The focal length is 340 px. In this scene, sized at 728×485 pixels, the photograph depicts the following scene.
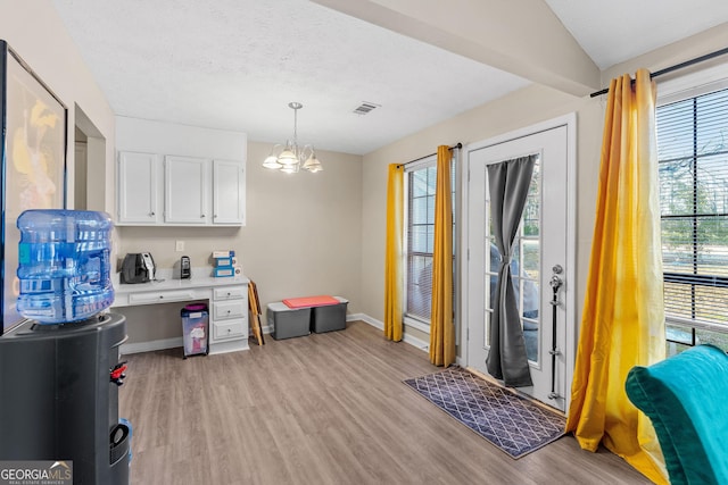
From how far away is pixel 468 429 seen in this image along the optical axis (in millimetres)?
2416

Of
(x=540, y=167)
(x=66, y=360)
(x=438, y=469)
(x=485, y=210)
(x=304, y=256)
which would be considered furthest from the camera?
(x=304, y=256)

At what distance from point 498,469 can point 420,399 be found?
0.91 meters

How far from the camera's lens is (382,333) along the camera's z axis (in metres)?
4.71

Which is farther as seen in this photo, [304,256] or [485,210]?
[304,256]

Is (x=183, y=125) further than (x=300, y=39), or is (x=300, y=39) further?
(x=183, y=125)

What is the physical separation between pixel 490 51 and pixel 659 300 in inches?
67.3

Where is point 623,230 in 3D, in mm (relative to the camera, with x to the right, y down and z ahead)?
(1581, -76, 2096)

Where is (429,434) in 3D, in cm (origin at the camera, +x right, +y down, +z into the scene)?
(45, 132, 237)

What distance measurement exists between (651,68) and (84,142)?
15.6 ft

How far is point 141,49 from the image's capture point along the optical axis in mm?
2301

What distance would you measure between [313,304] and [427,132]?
8.58 ft

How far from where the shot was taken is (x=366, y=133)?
422 cm

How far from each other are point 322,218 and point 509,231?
2.86m

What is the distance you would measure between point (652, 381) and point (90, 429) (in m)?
1.62

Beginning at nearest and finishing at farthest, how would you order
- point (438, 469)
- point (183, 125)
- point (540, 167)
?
point (438, 469) < point (540, 167) < point (183, 125)

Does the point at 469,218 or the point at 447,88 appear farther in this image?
the point at 469,218

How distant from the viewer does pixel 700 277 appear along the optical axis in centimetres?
202

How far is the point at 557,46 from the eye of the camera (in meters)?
2.09

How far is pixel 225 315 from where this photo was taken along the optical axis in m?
3.87

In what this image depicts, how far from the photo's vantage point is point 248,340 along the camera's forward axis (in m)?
4.30

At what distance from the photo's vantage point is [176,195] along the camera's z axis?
388cm

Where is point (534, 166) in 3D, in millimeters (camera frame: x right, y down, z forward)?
(1388, -622, 2811)
